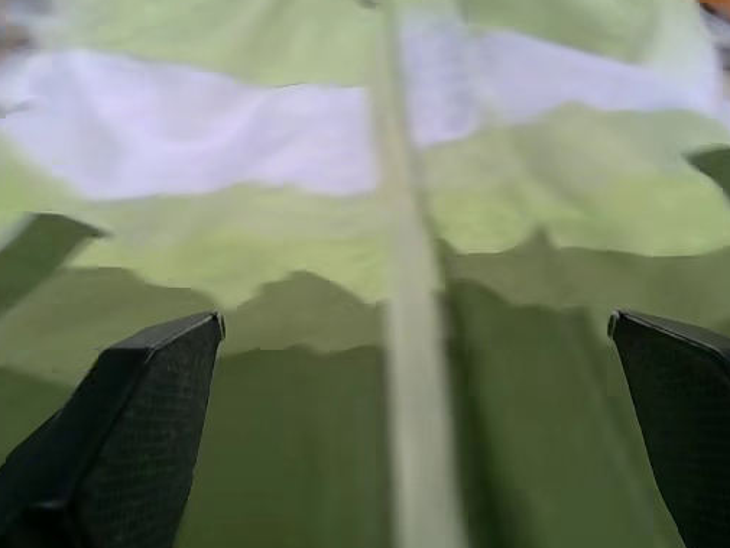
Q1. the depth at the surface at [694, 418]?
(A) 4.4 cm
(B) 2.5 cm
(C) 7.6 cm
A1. (C)

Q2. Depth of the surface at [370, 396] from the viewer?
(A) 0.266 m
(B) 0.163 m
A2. (B)

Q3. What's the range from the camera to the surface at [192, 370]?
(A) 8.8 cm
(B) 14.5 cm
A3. (A)

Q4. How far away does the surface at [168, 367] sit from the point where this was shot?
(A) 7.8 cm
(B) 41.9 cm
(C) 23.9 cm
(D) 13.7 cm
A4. (A)

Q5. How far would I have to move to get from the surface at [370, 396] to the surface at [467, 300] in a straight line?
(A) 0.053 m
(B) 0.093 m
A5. (A)

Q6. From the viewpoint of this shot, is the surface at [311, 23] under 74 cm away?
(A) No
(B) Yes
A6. (B)

